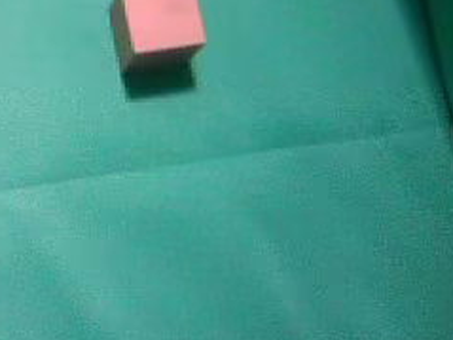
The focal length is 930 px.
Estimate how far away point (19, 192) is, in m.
0.375
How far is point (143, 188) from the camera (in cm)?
38.6
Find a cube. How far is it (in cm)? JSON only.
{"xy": [154, 12], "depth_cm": 37.4}
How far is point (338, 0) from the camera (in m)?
0.421
